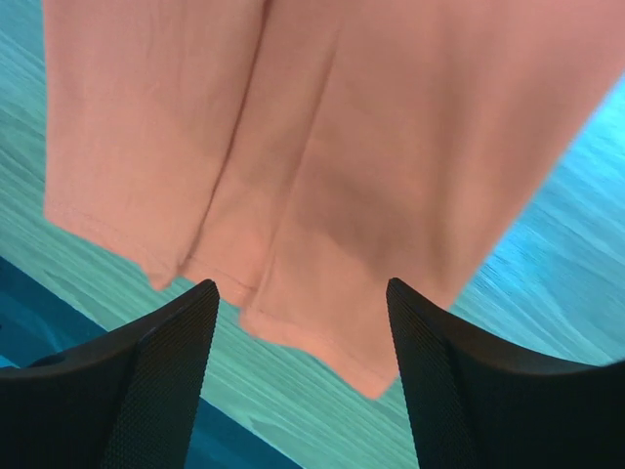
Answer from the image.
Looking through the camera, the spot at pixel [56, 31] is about 18.0 cm away.
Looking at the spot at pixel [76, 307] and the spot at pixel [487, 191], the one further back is the spot at pixel [76, 307].
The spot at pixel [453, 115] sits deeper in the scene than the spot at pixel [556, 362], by 8.5 cm.
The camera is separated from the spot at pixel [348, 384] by 25.0 cm.
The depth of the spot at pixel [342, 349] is 23.3 cm.
